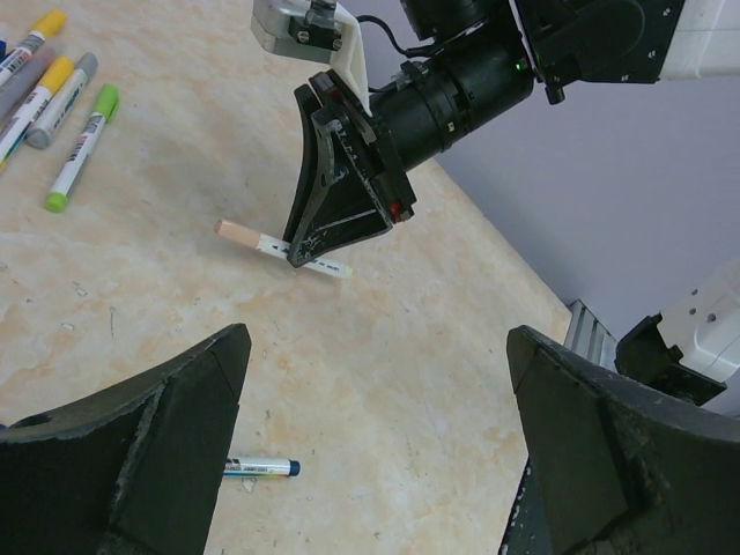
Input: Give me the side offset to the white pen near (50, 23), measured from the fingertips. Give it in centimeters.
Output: From here, 26.4 centimeters left.
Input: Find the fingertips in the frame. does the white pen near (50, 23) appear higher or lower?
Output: In the frame, the white pen near (50, 23) appears higher than the fingertips.
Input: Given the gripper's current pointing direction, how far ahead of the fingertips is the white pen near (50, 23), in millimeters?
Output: 301 millimeters.
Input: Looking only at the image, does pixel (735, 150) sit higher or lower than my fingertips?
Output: In the image, pixel (735, 150) appears higher than the fingertips.
